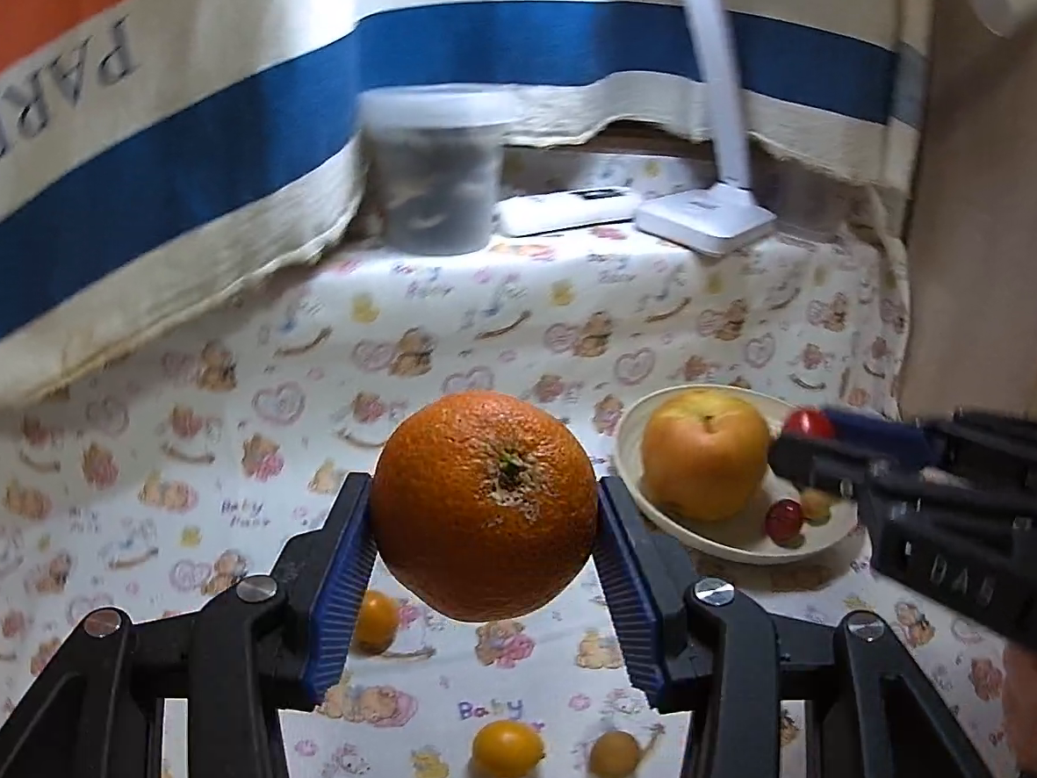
[request] Q: distance between the red fruit located at (787, 515) and the large orange located at (484, 500)? (in centimeters) Roughly is fine. Just the number.
[reply] 29
[request] Set the gripper width for the large orange located at (484, 500): how wide is it? (in centimeters) Roughly is fine. Just the number.
[reply] 5
[request] Which is nearest the camera out of the red fruit located at (787, 515) and the bear-print cloth?
[reply] red fruit
